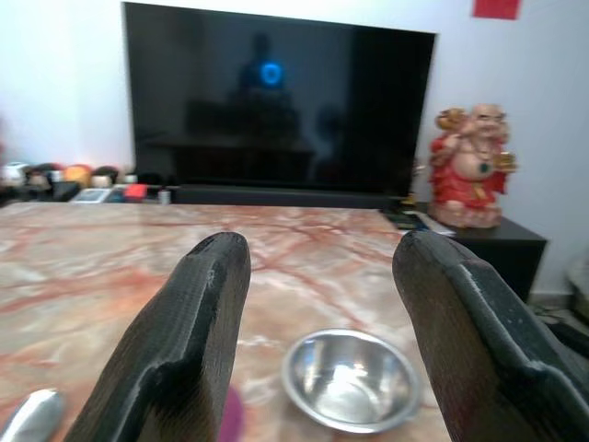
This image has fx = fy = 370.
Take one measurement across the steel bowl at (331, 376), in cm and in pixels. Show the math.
Physical span ≈ 12.6 cm
Edges: (283, 368), (419, 393)
Span in the image = sqrt((419 - 283)^2 + (393 - 368)^2) = 138 px
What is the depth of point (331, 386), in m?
0.375
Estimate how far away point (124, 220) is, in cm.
82.7
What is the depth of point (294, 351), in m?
0.382
